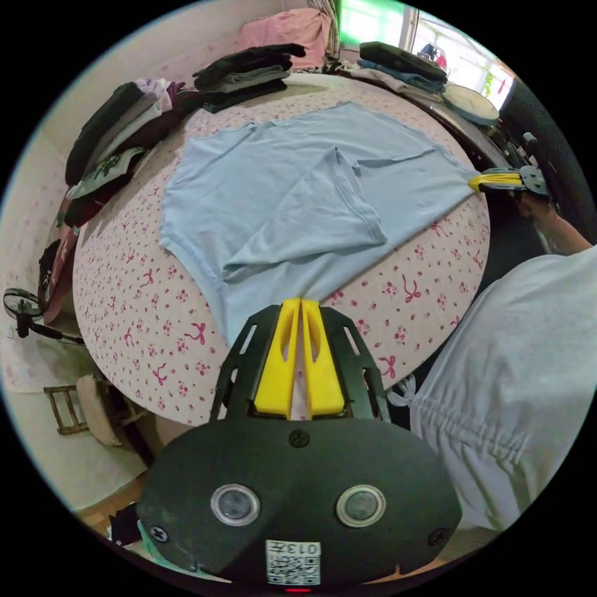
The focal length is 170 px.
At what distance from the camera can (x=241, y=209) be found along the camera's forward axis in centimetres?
19.6

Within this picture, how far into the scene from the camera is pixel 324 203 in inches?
7.14

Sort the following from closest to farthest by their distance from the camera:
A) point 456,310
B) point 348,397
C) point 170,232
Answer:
1. point 348,397
2. point 456,310
3. point 170,232

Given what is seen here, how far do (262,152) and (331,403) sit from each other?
335mm

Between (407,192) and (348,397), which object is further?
(407,192)

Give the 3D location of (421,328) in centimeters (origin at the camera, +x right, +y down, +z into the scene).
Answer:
(13.4, 2.7, 16.5)

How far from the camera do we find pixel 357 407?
0.192 ft

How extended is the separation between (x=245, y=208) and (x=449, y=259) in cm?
27.2

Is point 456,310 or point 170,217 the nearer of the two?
point 456,310

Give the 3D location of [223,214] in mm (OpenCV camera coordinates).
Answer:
(-98, -114, 196)

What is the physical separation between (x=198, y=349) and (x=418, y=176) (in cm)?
39.2

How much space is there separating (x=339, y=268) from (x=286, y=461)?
0.17 metres

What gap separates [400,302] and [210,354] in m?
0.21

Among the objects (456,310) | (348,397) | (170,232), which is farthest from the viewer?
(170,232)

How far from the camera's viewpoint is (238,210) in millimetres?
196

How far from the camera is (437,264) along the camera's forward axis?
17.5 cm

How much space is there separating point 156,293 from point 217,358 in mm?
128

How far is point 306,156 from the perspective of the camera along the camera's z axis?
210 millimetres

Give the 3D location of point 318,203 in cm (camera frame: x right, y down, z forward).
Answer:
(2.1, -11.5, 18.2)

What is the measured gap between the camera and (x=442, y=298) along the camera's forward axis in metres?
0.17

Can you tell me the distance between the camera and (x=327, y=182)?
18.6 cm

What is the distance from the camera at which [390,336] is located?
166 mm
